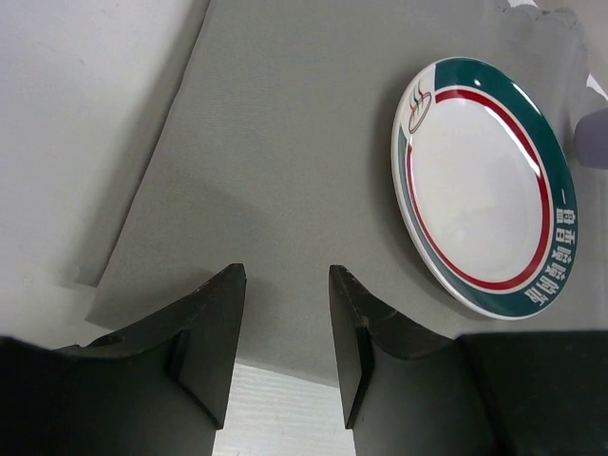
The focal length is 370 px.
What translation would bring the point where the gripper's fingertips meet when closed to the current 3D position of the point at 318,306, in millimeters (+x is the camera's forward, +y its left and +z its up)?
(60, -13, -25)

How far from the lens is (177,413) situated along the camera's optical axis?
0.071 meters

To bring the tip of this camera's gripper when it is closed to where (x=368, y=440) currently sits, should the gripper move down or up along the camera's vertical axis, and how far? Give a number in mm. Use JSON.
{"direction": "down", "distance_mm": 30}

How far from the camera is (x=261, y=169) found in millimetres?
201

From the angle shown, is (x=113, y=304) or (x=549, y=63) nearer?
(x=113, y=304)

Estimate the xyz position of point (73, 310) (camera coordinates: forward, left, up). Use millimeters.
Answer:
(150, 95, -31)

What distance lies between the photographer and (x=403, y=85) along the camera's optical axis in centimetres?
26.7

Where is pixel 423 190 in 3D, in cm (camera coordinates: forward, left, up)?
(25.9, -8.1, 3.0)

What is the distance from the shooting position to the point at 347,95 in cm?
23.8

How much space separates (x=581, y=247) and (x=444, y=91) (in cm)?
23.8

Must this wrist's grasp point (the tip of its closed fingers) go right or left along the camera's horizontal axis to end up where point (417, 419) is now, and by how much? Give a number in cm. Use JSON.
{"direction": "right", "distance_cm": 2.2}

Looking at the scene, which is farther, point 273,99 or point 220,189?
point 273,99

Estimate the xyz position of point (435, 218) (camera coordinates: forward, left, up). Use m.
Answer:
(0.261, -0.091, 0.011)

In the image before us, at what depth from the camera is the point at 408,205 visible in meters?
0.233

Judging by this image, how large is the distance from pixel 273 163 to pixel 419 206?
0.360 feet

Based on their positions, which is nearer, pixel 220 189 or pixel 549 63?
pixel 220 189

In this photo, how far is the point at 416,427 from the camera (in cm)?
5.3

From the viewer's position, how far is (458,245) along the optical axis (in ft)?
0.880

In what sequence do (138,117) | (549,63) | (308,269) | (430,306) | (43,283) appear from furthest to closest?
(549,63) > (430,306) > (308,269) > (138,117) > (43,283)

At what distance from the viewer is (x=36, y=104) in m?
0.152

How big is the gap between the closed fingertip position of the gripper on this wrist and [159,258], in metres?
0.064

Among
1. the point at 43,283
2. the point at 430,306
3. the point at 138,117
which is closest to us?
the point at 43,283

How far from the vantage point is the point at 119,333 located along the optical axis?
3.22 inches

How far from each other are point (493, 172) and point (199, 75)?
240mm

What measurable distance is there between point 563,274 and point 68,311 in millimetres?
331

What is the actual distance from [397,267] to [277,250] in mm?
87

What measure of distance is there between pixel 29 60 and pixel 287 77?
12.3 centimetres
